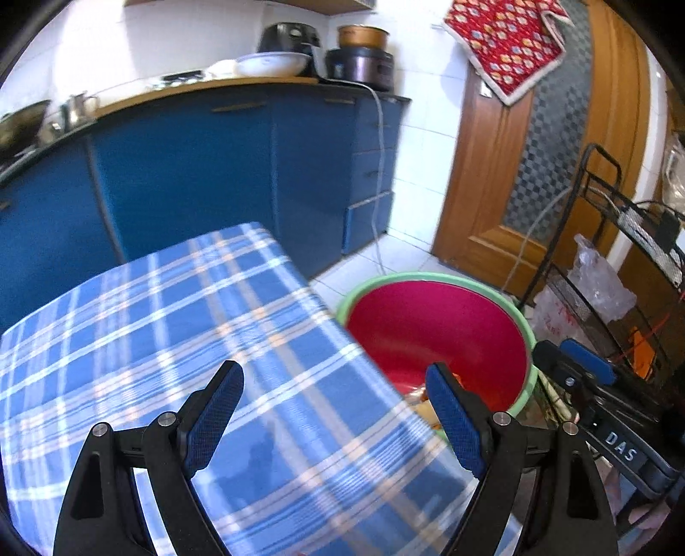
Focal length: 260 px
Straight-line distance, the bench seen at x=171, y=325 to the point at x=210, y=409: 20.4 cm.
Comparing the bench seen at x=171, y=325 with the point at x=208, y=276, the object at greater depth is the point at x=208, y=276.
The camera is separated from the point at x=210, y=409 by 7.6 cm.
The camera sees the point at x=360, y=190 at a depth of 110.1 cm.
